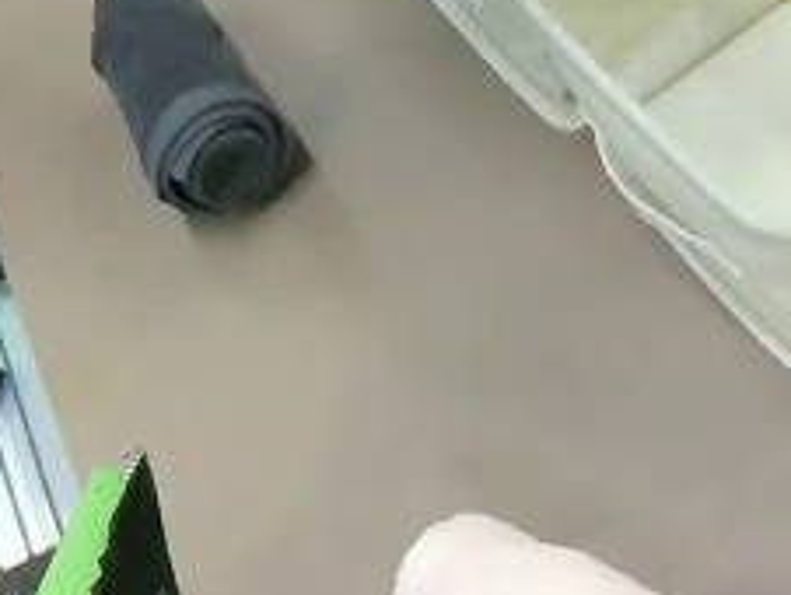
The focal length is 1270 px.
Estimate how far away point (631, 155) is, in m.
0.565
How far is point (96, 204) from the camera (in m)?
0.797
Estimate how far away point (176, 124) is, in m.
0.692
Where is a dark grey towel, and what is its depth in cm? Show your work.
Position in the image: (215, 141)
Opposite edges: (133, 131), (239, 56)
Apparent size = sqrt((239 - 133)**2 + (131 - 56)**2) = 130 px
Actual size ~ 7.5 cm
Distance from the camera = focal length * actual size / apparent size = 1270 * 7.5 / 130 = 73.3 cm
